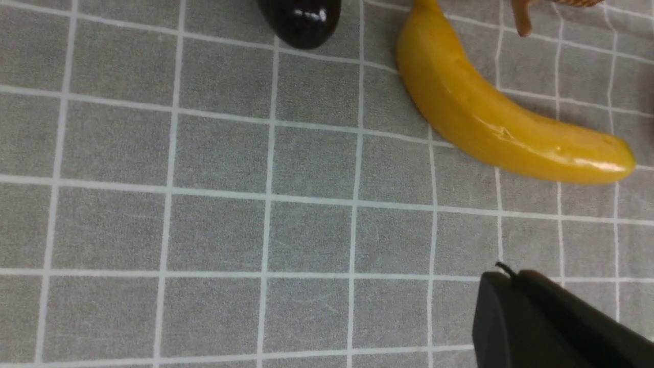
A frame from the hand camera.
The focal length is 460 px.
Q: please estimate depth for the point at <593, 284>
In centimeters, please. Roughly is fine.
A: 32 centimeters
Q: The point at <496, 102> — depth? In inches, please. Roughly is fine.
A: 10 inches
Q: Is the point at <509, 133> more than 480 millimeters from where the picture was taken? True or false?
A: False
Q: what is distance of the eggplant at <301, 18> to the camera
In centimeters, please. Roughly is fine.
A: 22 centimeters
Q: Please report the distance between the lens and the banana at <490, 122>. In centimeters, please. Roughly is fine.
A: 26 centimeters
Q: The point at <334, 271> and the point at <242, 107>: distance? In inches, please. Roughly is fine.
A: 4 inches
